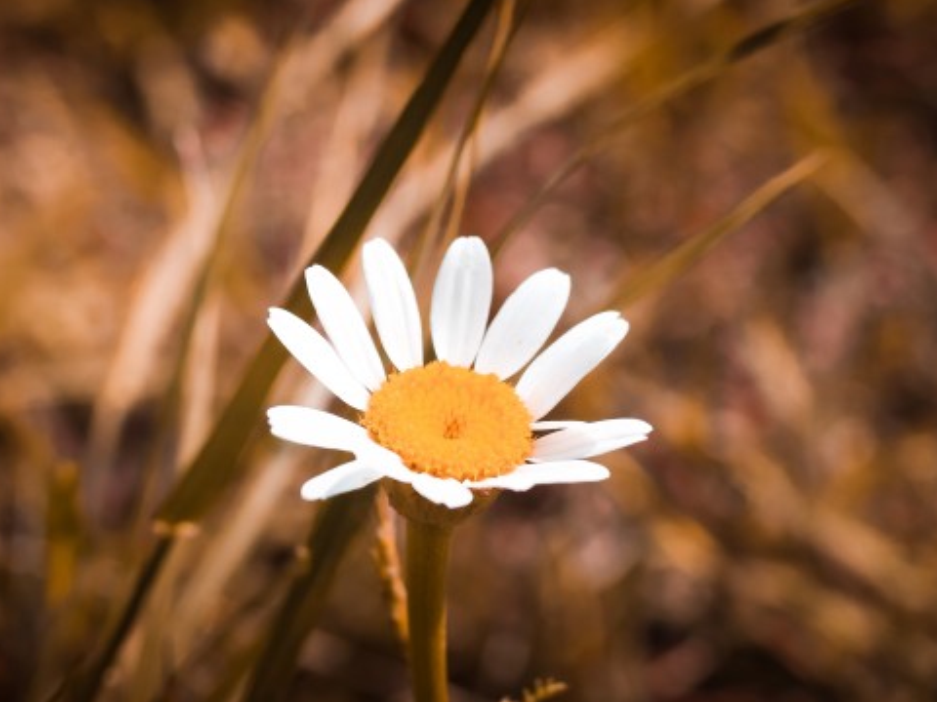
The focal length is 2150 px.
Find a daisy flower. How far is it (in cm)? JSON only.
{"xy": [453, 389], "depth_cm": 13.1}
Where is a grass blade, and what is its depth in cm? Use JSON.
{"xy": [750, 49], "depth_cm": 15.8}
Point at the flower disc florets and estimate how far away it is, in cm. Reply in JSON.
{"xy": [451, 422], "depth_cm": 12.9}
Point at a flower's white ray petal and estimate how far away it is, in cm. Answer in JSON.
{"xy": [547, 474], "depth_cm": 12.1}
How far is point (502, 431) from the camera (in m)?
0.129
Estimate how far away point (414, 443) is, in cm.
12.7
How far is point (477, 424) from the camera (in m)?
0.129
